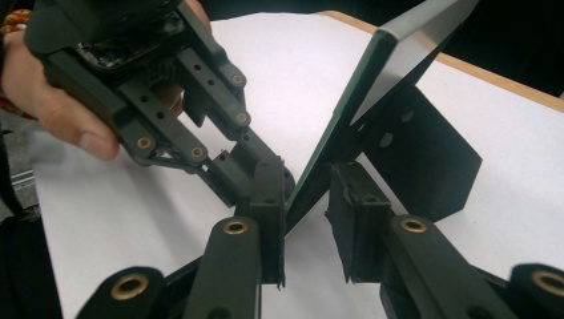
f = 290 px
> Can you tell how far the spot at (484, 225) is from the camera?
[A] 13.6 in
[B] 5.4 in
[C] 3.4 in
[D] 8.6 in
[D] 8.6 in
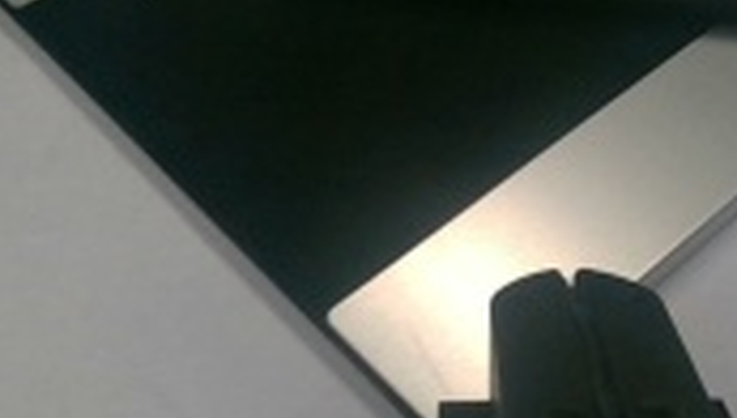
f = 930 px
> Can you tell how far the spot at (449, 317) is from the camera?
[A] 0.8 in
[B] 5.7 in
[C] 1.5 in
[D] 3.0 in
[B] 5.7 in
